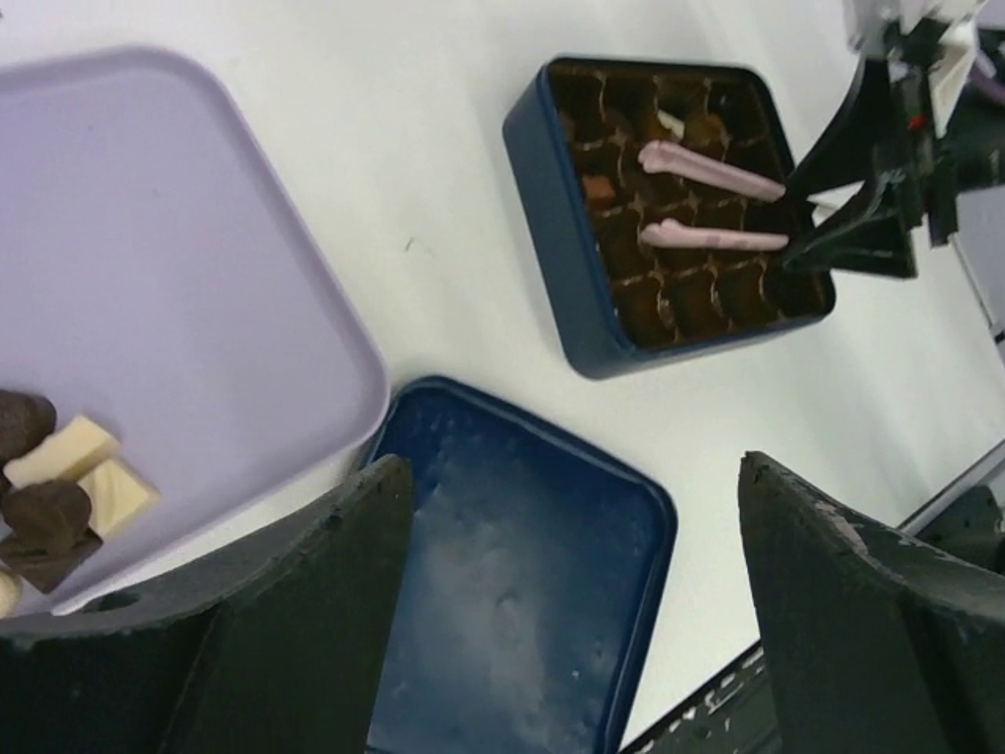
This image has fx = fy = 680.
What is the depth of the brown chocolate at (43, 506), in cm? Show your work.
Physical size ≈ 2.7 cm
Opposite edges: (25, 487), (77, 540)
Size in the image = sqrt((77 - 25)^2 + (540 - 487)^2) = 74 px
Depth = focal length * physical size / size in the image = 680 * 2.7 / 74 = 24.8 cm
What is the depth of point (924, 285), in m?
0.61
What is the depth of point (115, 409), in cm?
29.6
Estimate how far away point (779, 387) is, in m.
0.49
